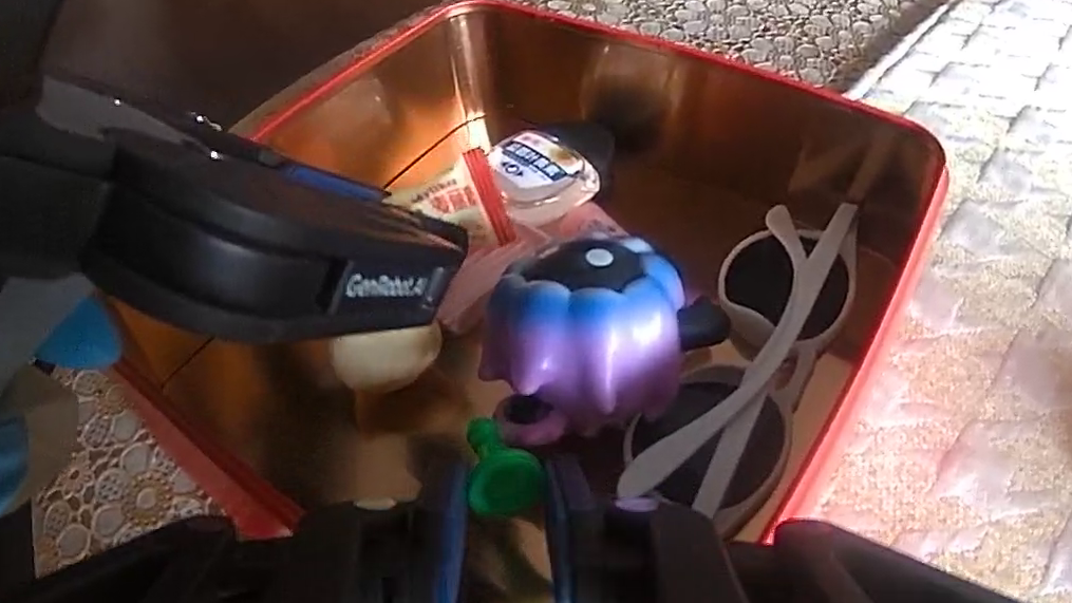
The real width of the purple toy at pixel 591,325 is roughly 5 cm.
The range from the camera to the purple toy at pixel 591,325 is 18 cm.
